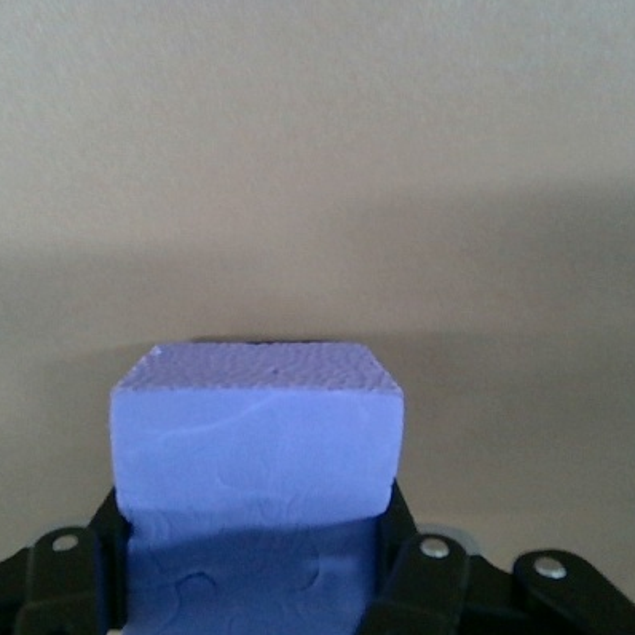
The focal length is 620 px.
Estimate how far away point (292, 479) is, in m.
0.121
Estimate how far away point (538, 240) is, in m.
0.180
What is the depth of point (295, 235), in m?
0.178
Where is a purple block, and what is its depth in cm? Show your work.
Position in the image: (254, 452)
Edges: (118, 496), (388, 496)
Size in pixels = 388 - 118 = 270 px
Physical size ≈ 5.3 cm
Distance from the camera = focal length * physical size / size in pixels = 620 * 5.3 / 270 = 12.2 cm
